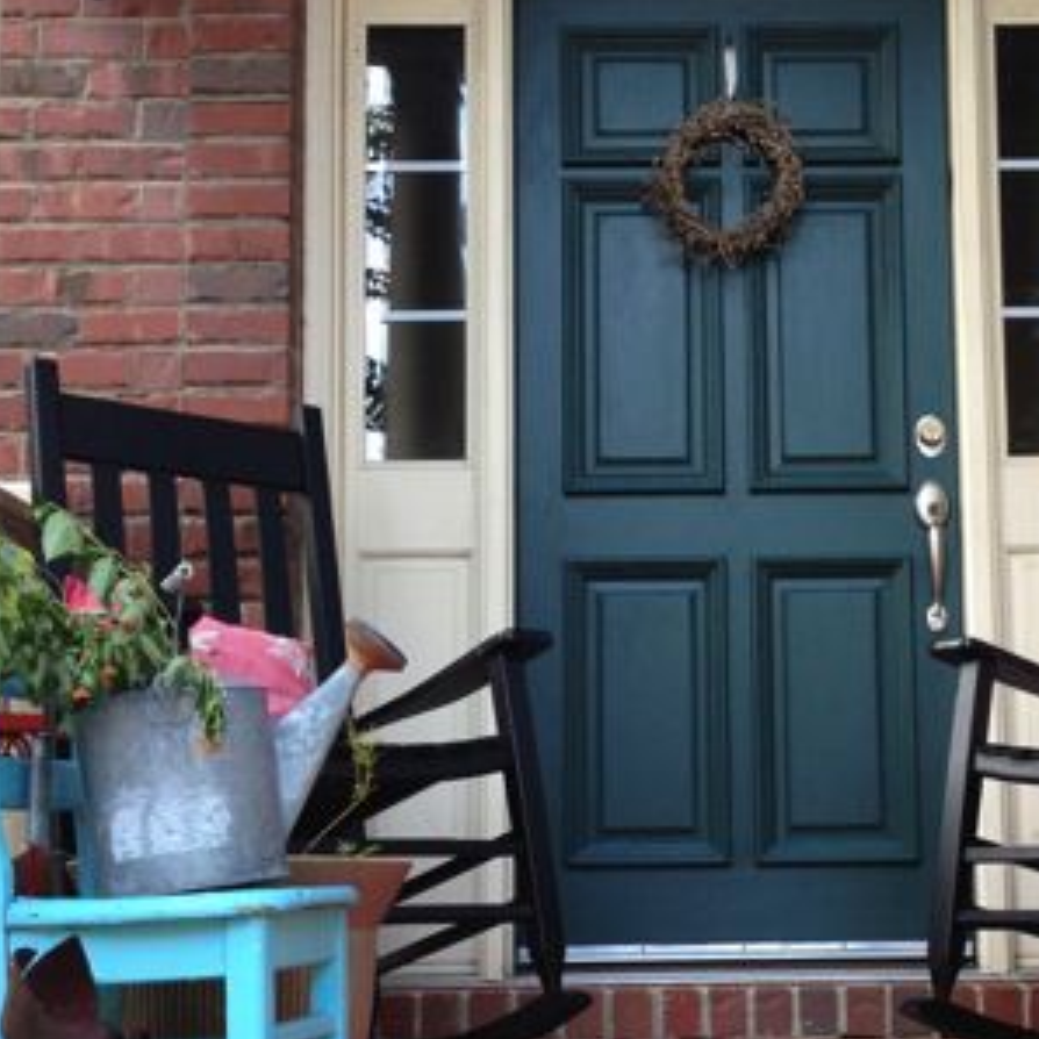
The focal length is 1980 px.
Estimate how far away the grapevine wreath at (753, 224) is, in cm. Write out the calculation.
Endpoints: (727, 98), (727, 268)
Actual size ≈ 30.8 cm
Size in pixels = 268 − 98 = 170 px
Distance from the camera = focal length × actual size ÷ size in pixels = 1980 × 30.8 ÷ 170 = 358.7 cm
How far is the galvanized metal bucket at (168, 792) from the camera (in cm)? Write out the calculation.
Endpoints: (78, 789), (278, 789)
Actual size ≈ 20.0 cm
Size in pixels = 278 − 78 = 200 px
Distance from the camera = focal length × actual size ÷ size in pixels = 1980 × 20.0 ÷ 200 = 198.0 cm
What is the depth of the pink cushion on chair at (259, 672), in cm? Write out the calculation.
Endpoints: (196, 620), (309, 694)
Actual size ≈ 18.8 cm
Size in pixels = √((309 − 196)² + (694 − 620)²) = 135 px
Distance from the camera = focal length × actual size ÷ size in pixels = 1980 × 18.8 ÷ 135 = 275.7 cm
